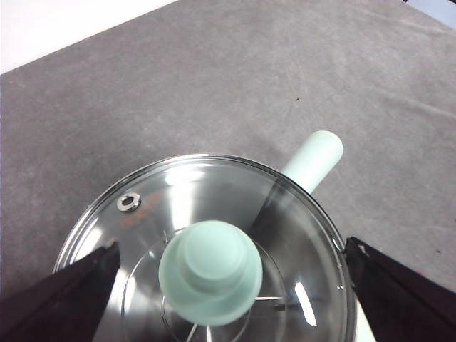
Prompt: which direction does the lid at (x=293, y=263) need to be dragged to reach the mint-green knob, right or left?
Response: Left.

Prompt: So to get the lid to the mint-green knob, are we moving it closer to the camera or farther from the camera?
Response: Closer.

